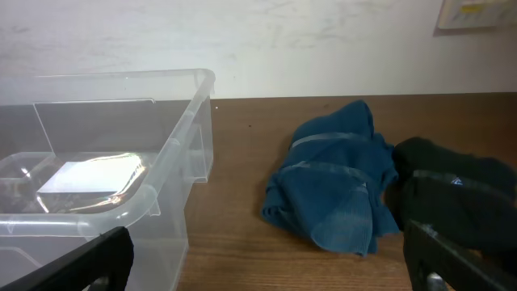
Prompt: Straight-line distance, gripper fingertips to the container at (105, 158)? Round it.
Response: 41 centimeters.

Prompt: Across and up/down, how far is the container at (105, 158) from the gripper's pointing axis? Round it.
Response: 25 centimeters left, 13 centimeters down.

